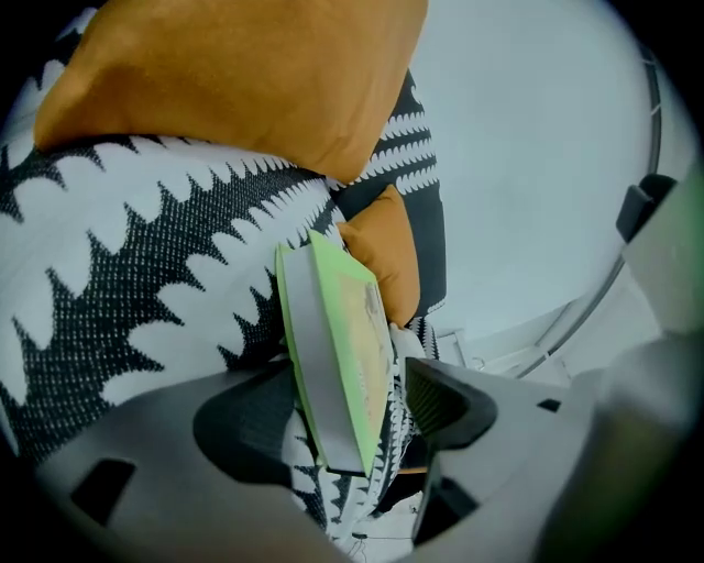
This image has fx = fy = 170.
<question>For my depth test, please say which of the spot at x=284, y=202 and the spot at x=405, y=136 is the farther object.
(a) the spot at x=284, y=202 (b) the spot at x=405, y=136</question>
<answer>b</answer>
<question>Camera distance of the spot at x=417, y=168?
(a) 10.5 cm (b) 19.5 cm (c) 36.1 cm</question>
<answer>c</answer>
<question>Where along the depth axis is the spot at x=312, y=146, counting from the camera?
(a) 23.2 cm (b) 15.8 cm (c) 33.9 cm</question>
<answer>b</answer>
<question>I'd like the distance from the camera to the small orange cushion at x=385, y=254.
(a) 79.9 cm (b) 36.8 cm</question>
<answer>b</answer>
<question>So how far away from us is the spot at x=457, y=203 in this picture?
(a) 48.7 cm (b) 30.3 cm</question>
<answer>a</answer>
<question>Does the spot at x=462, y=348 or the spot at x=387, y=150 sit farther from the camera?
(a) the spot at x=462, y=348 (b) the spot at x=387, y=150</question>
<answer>a</answer>
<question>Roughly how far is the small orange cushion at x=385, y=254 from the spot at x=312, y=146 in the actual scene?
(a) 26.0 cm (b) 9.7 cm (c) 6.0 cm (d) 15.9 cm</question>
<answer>a</answer>
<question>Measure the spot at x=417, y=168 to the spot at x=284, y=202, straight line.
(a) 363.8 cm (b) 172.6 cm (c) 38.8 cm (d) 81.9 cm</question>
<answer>c</answer>
